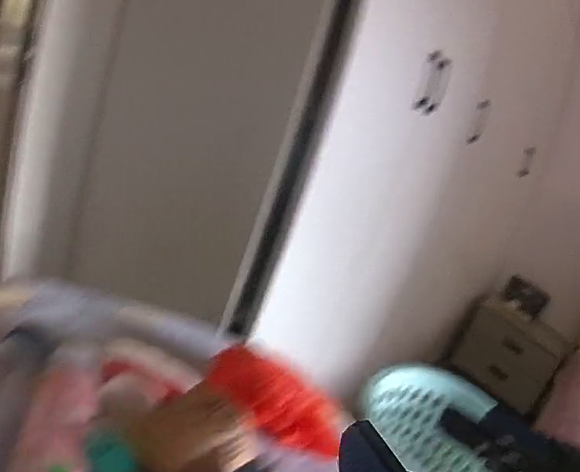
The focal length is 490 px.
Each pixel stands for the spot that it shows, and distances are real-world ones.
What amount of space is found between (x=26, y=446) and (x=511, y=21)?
147.6 cm

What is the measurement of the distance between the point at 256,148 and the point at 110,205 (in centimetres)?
44.8

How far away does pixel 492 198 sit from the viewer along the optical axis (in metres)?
1.73

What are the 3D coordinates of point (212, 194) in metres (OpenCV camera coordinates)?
(-0.134, -0.073, 0.839)

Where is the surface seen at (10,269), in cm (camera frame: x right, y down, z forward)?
(-66.7, 6.8, 102.4)

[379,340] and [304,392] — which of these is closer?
[304,392]

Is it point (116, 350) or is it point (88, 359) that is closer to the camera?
point (88, 359)

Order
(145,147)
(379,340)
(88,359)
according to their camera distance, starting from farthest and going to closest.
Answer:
(379,340) > (145,147) > (88,359)

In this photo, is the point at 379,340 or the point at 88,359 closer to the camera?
the point at 88,359

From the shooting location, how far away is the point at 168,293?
3.014 feet

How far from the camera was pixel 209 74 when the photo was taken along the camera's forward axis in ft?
2.73

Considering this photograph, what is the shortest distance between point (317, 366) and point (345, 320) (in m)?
0.13

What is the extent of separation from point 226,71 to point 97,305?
509 mm

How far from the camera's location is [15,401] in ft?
0.84

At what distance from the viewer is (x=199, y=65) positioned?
848 millimetres

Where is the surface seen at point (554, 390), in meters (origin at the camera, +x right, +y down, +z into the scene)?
(1.198, 0.599, 1.819)

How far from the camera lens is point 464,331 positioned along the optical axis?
2.43 m

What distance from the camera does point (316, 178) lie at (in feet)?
2.44

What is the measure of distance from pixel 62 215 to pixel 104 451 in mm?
970

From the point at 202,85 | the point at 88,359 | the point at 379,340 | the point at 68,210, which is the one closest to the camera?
the point at 88,359

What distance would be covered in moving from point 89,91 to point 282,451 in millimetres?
932

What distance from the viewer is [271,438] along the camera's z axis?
0.38 metres

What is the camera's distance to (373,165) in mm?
884
